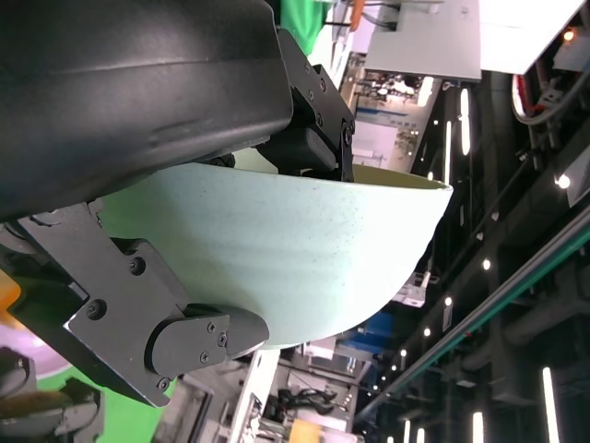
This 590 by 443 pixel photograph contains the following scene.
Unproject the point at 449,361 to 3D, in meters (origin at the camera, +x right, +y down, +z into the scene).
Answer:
(2.518, 2.365, 6.069)

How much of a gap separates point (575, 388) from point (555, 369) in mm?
313

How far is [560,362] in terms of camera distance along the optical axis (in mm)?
3977

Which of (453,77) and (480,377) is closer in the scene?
(453,77)

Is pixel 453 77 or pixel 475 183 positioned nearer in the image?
pixel 453 77

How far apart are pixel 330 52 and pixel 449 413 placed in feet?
20.159

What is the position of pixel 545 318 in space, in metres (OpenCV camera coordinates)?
(2.738, 1.083, 3.982)

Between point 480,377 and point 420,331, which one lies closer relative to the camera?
point 480,377

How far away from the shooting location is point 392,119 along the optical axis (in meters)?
5.202

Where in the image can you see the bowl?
(305, 250)

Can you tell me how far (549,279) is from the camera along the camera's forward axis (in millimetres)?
4061

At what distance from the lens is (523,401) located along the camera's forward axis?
14.079 ft

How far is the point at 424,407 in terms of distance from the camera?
6439mm

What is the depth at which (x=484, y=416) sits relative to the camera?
16.107 ft

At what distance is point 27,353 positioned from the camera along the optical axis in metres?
0.321

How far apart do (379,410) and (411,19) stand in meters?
6.883

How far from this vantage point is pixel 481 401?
515.8 cm

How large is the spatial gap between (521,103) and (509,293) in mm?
2316
